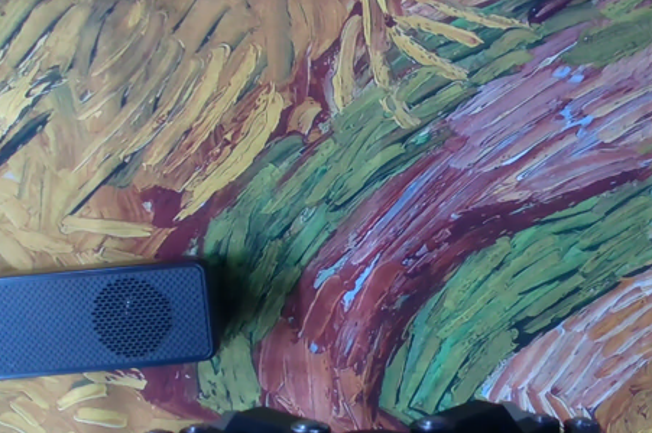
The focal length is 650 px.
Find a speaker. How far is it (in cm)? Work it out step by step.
Pixel: (90, 319)
Edge pixels: (57, 272), (65, 373)
Size in pixels = √((65 − 57)² + (373 − 272)²) = 101 px
Physical size ≈ 5.8 cm
Distance = focal length × physical size / size in pixels = 650 × 5.8 / 101 = 37.3 cm
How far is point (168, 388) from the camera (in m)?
0.424
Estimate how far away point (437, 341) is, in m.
0.429
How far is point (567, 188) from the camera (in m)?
0.431
